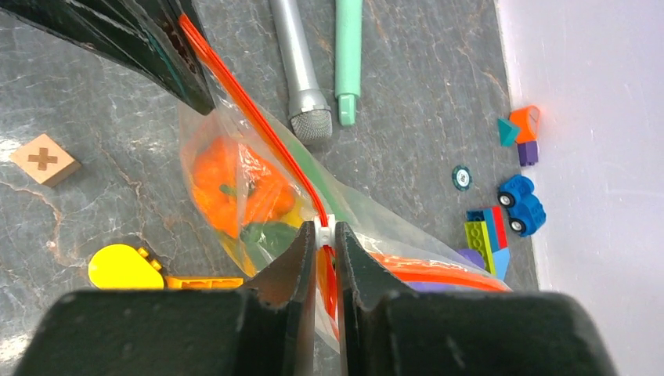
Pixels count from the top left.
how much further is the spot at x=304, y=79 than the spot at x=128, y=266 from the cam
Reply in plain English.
The difference in camera distance, the spot at x=304, y=79 minus the spot at x=128, y=266, is 3.5 inches.
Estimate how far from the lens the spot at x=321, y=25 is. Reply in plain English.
Seen from the camera, the spot at x=321, y=25 lies at a depth of 17.2 inches.
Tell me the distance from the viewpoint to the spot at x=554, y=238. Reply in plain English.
The image puts the spot at x=554, y=238 at a depth of 22.9 inches.
